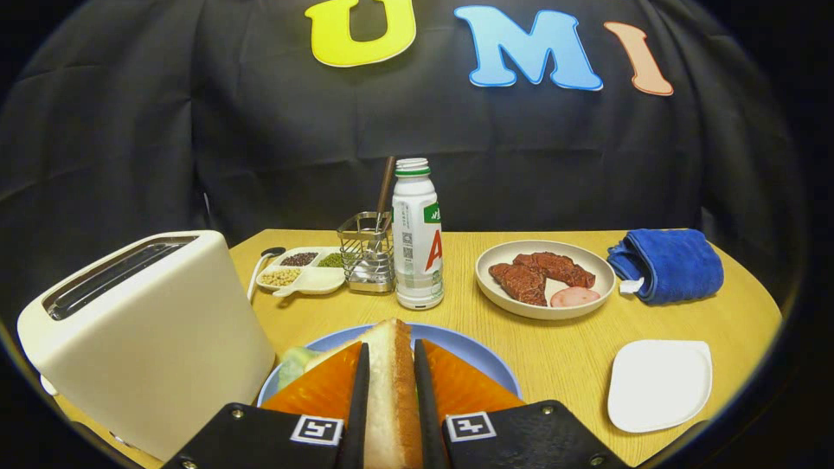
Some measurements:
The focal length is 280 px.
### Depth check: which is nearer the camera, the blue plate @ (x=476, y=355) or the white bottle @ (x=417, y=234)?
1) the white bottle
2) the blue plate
2) the blue plate

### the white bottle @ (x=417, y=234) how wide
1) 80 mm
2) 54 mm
2) 54 mm

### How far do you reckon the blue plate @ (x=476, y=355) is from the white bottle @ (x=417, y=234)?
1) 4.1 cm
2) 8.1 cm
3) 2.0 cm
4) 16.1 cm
4) 16.1 cm

